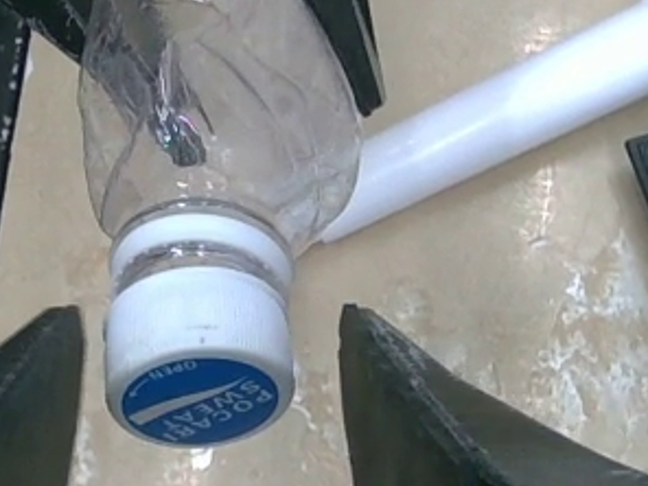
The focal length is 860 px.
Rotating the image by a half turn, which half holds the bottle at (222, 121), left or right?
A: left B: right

B

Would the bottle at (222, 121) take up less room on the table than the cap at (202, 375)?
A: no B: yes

A

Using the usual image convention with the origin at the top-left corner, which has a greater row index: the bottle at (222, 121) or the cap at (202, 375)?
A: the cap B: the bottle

A

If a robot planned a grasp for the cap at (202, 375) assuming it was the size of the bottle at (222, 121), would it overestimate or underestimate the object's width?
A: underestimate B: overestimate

B

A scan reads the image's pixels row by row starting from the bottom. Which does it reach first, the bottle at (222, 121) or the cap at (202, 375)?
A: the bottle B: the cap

B

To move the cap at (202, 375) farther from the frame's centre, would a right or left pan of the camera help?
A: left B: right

B

